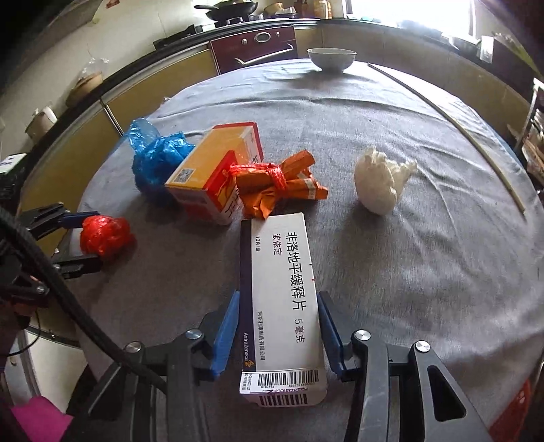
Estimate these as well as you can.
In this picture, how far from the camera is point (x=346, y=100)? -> ~0.263 metres
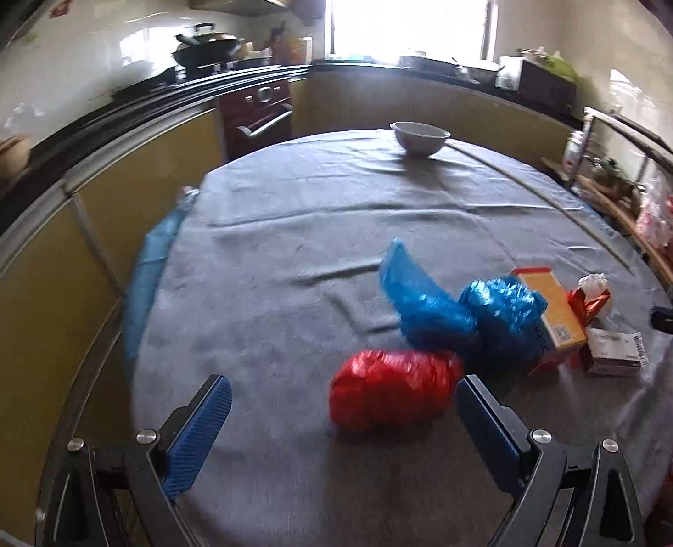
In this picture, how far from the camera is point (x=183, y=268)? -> ~0.264 metres
